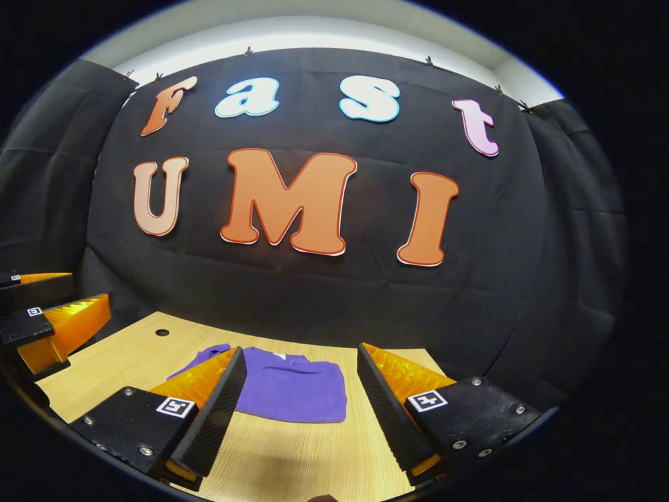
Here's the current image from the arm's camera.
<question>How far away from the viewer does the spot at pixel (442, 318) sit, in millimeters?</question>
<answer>about 703 millimeters</answer>
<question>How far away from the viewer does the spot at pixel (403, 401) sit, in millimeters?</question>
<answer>about 74 millimeters</answer>
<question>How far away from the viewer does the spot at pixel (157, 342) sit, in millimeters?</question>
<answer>about 485 millimeters</answer>
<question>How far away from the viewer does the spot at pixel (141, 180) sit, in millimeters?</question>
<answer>about 529 millimeters</answer>
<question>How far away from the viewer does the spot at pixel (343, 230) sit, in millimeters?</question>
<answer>about 600 millimeters</answer>
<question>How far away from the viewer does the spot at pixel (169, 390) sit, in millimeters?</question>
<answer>about 64 millimeters</answer>
